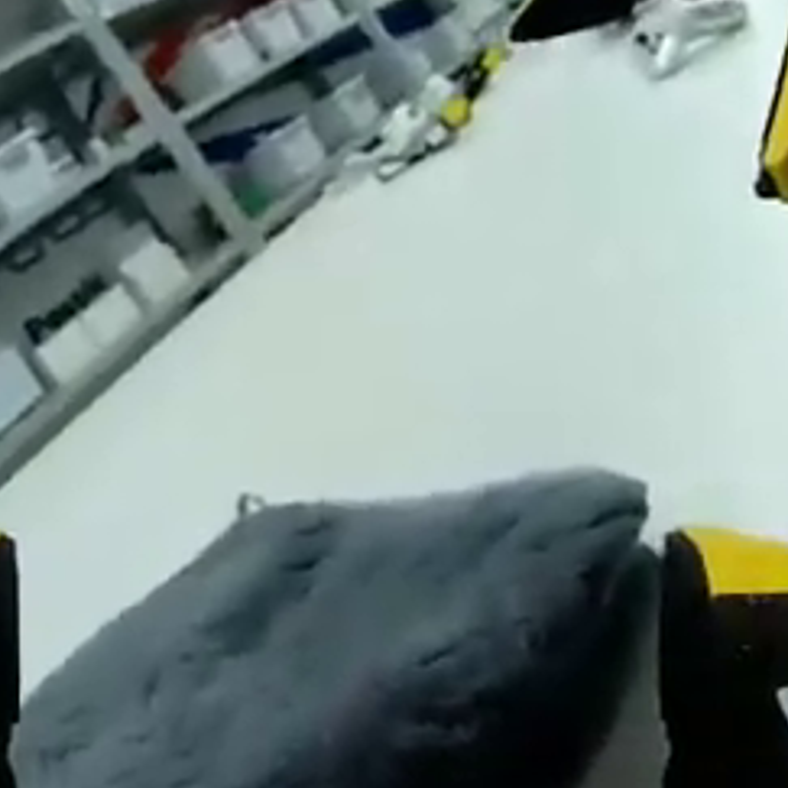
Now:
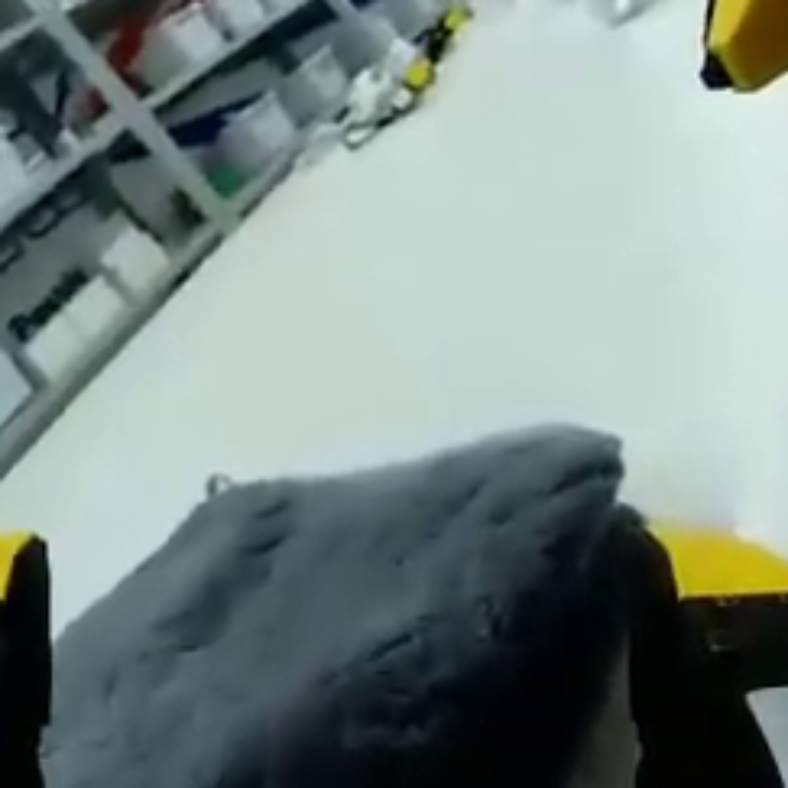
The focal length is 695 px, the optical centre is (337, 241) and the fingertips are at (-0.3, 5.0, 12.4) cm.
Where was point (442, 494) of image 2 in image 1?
[482, 524]
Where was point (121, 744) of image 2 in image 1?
[163, 738]
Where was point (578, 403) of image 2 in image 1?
[603, 447]
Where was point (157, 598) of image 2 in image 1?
[198, 604]
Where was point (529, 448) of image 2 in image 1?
[562, 488]
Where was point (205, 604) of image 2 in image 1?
[249, 613]
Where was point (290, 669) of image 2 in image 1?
[337, 674]
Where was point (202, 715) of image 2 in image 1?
[249, 714]
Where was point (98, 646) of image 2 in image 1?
[138, 647]
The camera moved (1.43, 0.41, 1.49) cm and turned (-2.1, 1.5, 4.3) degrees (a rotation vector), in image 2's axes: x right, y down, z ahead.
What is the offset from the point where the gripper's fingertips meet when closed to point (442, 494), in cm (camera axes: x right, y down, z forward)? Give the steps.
In image 1: (482, 524)
Lens distortion: too large to triangulate
Estimated depth: about 16.3 cm
Right of the camera: about 2.6 cm
Down from the camera: about 6.3 cm
Offset = (right, down, depth) - fingertips = (2.6, 6.3, 16.3) - (-0.3, 5.0, 12.4) = (2.9, 1.3, 3.9) cm
Would closing now pinch that exact spot? no
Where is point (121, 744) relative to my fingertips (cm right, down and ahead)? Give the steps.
In image 1: (163, 738)
Lens distortion: too large to triangulate
Estimated depth: about 13.2 cm
Right of the camera: about -5.3 cm
Down from the camera: about 12.4 cm
Offset = (right, down, depth) - fingertips = (-5.3, 12.4, 13.2) - (-0.3, 5.0, 12.4) = (-5.0, 7.4, 0.8) cm
Would closing now pinch that exact spot? no
